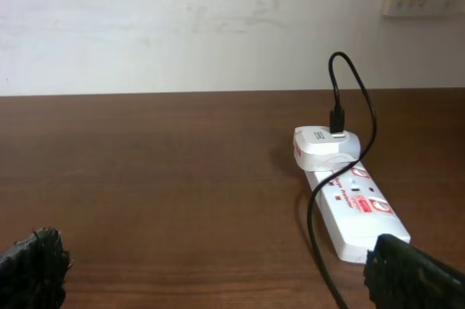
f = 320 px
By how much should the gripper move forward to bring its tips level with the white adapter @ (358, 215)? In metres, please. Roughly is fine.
0.17
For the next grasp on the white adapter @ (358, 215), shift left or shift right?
right
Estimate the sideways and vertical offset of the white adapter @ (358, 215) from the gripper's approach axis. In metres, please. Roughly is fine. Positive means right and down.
[0.13, 0.13]
